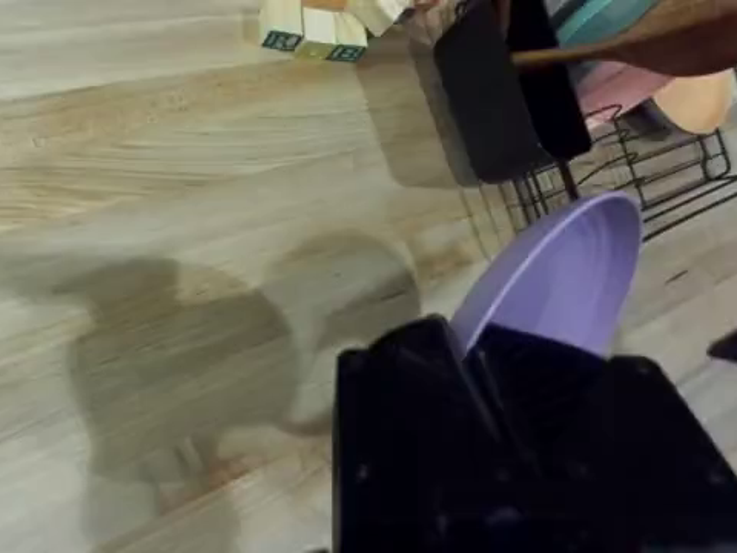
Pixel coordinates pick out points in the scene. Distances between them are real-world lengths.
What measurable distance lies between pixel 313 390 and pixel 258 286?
9.9cm

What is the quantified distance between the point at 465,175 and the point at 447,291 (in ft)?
0.40

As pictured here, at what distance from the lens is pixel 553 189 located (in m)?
0.63

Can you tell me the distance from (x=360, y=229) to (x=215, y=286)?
0.14 metres

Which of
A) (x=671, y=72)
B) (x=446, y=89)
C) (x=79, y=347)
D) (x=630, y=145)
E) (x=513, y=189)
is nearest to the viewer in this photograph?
(x=79, y=347)

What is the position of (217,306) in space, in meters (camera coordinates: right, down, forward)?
(-0.121, 0.024, 0.437)

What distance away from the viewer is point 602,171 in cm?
67.3

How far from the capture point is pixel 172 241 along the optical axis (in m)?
0.43

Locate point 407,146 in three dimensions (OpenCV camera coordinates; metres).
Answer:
(0.037, -0.125, 0.545)

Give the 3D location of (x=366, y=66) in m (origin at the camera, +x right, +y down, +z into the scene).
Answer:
(-0.003, -0.199, 0.535)

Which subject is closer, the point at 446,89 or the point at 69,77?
the point at 69,77

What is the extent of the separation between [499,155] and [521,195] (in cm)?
12.2

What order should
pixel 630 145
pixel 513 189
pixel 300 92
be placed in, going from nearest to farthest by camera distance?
pixel 300 92 < pixel 513 189 < pixel 630 145

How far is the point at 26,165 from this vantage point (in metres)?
0.38

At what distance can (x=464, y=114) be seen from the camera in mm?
518

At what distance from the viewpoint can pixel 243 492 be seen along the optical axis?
1.408ft

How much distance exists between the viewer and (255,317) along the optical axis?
17.77 inches

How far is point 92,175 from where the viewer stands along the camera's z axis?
1.327 feet

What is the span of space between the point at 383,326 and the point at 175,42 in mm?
297

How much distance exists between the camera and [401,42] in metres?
0.56

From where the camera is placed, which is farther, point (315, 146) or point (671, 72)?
point (315, 146)

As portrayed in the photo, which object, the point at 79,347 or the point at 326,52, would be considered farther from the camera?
the point at 326,52

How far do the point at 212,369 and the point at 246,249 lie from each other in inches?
3.96
